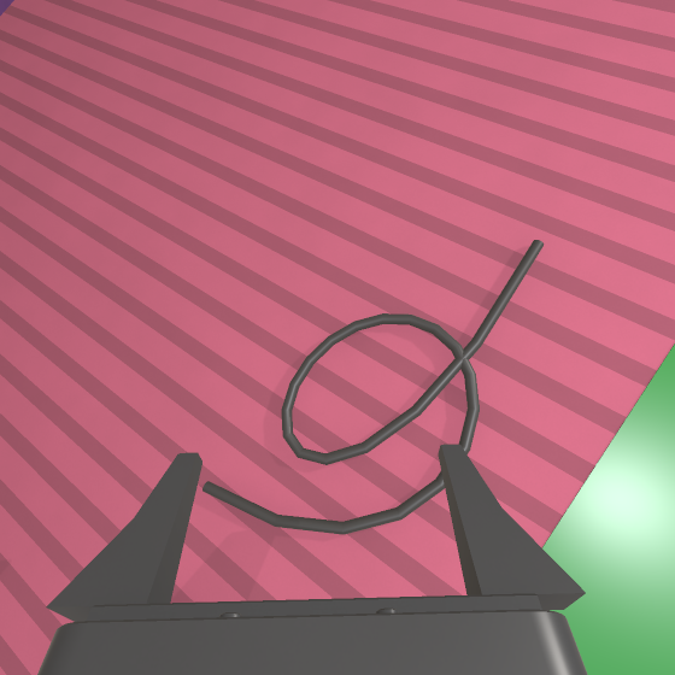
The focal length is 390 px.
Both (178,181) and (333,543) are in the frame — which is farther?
(178,181)

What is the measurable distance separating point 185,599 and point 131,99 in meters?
0.298

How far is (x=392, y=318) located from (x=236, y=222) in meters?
0.106

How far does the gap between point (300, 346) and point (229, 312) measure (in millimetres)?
44

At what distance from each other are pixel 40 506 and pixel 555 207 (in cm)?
29.1

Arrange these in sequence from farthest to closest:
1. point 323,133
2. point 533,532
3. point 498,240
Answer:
point 323,133
point 498,240
point 533,532

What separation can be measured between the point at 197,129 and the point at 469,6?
17.7 cm

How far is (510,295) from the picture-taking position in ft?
0.561

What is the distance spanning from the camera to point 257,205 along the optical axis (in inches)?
8.51

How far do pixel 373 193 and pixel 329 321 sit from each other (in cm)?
7.3

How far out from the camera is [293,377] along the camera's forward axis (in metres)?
0.181

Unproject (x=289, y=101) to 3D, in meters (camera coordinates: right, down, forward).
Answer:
(-0.029, -0.142, 0.232)

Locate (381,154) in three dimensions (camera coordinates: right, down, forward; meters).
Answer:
(0.024, -0.099, 0.209)

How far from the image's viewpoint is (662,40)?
7.64 inches

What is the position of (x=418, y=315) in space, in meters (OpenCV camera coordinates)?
(0.038, -0.010, 0.181)

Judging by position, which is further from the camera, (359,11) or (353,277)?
(359,11)

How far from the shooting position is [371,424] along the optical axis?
0.172 metres

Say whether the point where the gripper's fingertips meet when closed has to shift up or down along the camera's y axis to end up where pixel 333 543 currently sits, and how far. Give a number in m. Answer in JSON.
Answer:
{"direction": "down", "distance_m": 0.047}

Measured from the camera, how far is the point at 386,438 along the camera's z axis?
0.544ft

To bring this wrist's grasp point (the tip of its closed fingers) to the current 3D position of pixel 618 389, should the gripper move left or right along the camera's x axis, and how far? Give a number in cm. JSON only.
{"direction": "right", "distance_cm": 12.1}

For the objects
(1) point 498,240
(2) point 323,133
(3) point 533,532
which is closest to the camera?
(3) point 533,532

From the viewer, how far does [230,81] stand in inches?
9.67

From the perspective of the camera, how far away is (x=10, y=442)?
0.678 feet

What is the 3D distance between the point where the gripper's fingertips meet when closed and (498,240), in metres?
0.130

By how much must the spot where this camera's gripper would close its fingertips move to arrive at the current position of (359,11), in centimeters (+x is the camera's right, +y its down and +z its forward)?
(2.0, -24.2, 10.8)

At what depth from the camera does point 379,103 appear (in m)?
0.218
